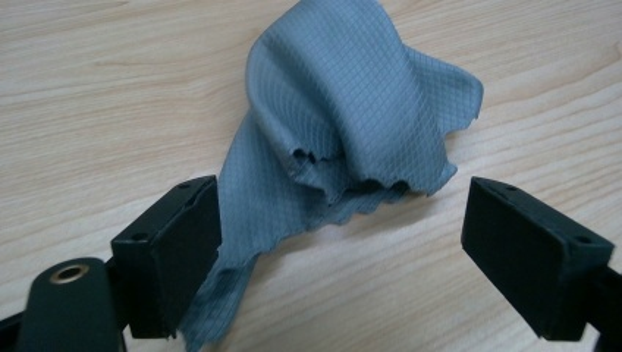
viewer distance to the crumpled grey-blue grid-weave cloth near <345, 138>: 13 cm
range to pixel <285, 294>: 12 cm
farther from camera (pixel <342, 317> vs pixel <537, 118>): Pixel <537, 118>
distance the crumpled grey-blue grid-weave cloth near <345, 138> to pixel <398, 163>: 2 cm
